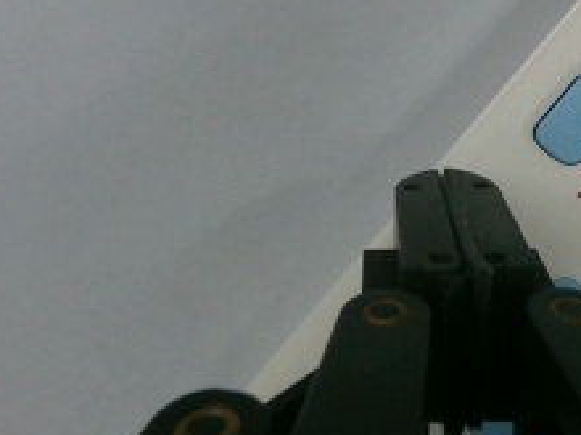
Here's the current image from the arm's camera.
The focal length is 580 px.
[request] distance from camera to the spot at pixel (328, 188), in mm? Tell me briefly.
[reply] Roughly 148 mm.
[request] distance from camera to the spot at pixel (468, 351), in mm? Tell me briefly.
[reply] Roughly 76 mm.
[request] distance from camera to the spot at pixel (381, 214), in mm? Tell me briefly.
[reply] Roughly 144 mm.
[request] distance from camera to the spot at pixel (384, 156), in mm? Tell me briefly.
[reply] Roughly 144 mm.
